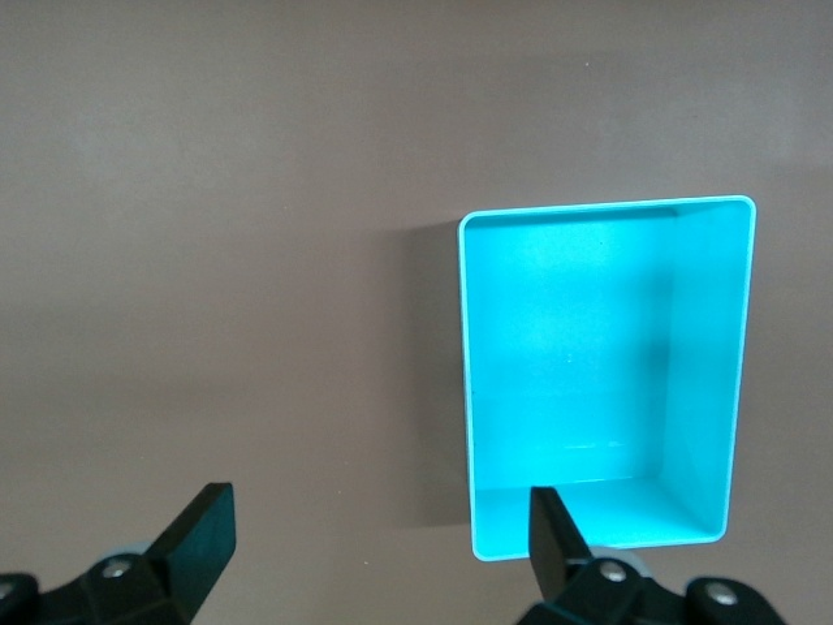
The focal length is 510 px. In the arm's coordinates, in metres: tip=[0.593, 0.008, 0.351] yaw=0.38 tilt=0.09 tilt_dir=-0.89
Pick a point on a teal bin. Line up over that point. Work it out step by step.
Teal bin: at (605, 309)
Where the gripper would land: (396, 304)
Offset right in the picture: about 0.216 m
Offset up in the picture: about -0.009 m
Picture right, in the arm's axes = (cos(yaw), sin(yaw)) = (cos(0.38), sin(0.38)) = (0.929, 0.371)
Picture up, in the arm's axes = (-sin(yaw), cos(yaw)) = (-0.371, 0.929)
Move = offset right * picture right + offset up * picture up = 0.216 * (0.929, 0.371) + (-0.009) * (-0.371, 0.929) = (0.204, 0.072) m
New position = tip + move = (0.593, 0.008) + (0.204, 0.072) = (0.797, 0.080) m
Distance to move = sqrt(0.204^2 + 0.072^2) = 0.216 m
Already lined up (within 0.02 m)? 0.216 >= 0.02, so no
